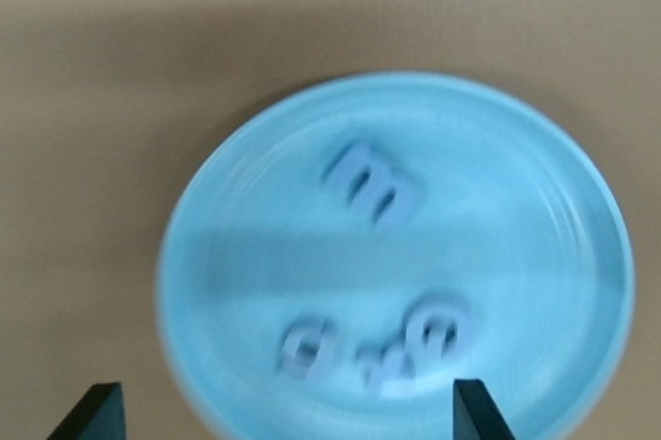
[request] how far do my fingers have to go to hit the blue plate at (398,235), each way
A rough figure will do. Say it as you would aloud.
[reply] right four centimetres; up three centimetres; forward nine centimetres
